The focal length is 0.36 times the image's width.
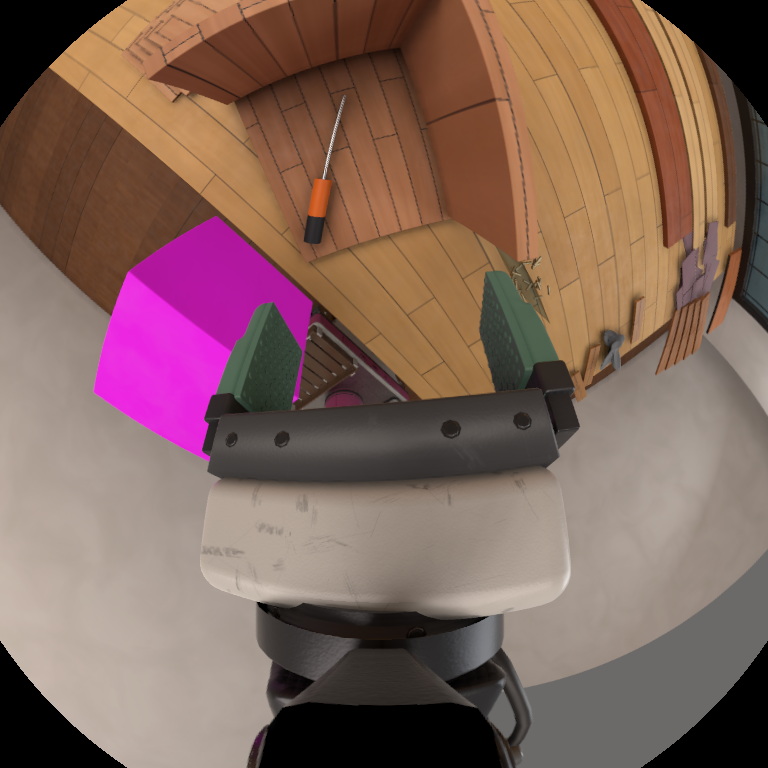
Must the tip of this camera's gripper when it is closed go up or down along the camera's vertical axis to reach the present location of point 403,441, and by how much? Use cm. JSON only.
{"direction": "down", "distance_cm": 4.6}

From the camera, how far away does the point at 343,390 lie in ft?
5.094

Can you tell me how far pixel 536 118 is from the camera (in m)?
0.365

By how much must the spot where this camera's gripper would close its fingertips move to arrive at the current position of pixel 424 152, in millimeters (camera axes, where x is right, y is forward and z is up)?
(85, 305, 446)

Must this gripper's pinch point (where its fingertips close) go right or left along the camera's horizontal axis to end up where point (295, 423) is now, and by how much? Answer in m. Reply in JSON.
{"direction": "left", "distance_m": 0.022}

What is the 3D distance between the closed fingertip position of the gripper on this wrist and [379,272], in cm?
57.0

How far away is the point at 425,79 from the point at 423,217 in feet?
1.028

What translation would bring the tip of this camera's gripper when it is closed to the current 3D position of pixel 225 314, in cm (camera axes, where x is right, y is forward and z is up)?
(-14.7, 9.9, 3.2)

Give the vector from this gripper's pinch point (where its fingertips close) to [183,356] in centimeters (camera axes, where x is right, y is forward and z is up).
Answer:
(-18.0, 7.9, -0.8)

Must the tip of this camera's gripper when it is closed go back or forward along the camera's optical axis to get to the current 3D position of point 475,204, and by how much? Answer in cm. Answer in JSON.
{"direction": "forward", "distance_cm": 24.6}

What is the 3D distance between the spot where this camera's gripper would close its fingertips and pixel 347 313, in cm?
61.4

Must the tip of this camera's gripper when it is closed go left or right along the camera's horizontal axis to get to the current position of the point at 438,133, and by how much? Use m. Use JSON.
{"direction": "right", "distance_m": 0.101}

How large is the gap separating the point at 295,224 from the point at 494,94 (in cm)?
46.8

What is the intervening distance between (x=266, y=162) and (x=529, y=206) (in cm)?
49.7

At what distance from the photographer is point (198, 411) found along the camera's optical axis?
0.257 metres

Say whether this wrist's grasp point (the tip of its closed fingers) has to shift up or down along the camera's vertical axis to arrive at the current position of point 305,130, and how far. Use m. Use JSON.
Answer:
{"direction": "up", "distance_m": 0.465}

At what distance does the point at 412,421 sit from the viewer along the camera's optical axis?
6.6 cm

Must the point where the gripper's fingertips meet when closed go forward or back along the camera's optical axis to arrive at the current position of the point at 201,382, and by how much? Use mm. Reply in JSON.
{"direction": "forward", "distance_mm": 103}

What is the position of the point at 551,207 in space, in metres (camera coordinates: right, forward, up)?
(0.440, 0.536, 0.464)

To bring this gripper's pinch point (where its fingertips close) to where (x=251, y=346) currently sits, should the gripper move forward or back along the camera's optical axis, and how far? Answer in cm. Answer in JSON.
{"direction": "back", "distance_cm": 2.4}
